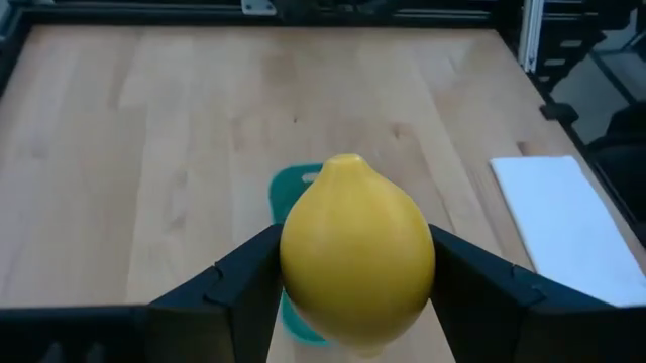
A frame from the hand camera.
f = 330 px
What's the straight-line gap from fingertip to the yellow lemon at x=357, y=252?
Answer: ~0.028 m
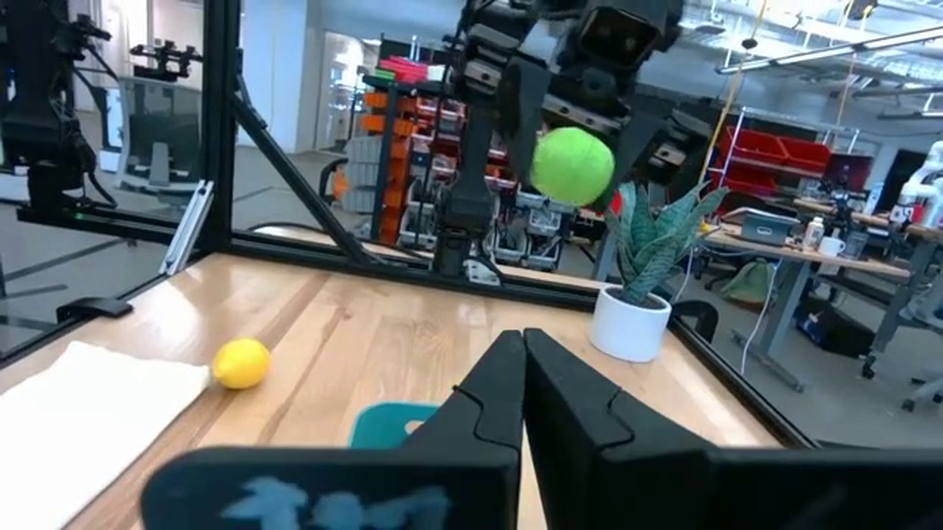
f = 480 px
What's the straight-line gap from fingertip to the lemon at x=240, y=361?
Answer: ~0.338 m
